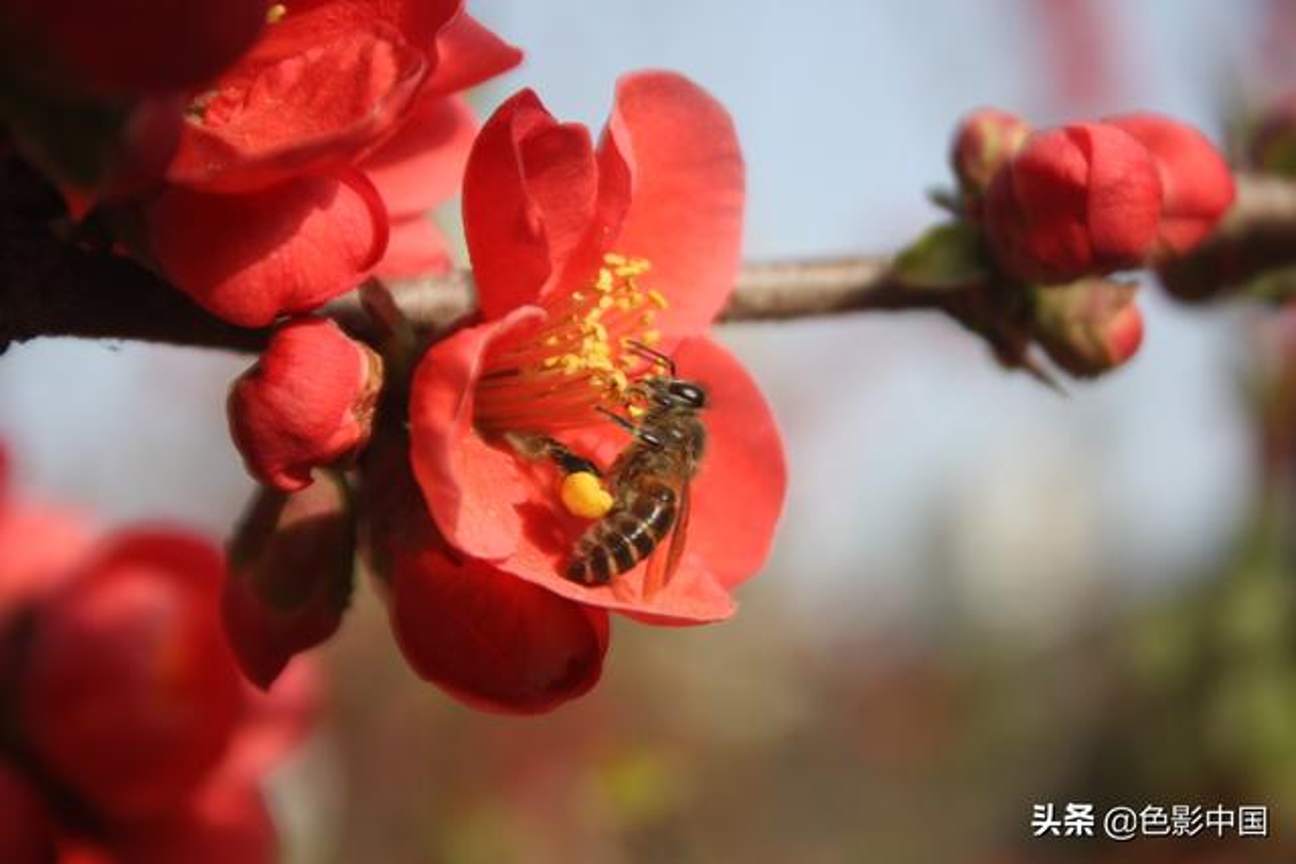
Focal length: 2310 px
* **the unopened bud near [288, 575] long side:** 1.1 centimetres
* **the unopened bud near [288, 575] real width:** 0.7 centimetres
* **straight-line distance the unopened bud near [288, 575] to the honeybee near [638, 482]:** 2.0 centimetres
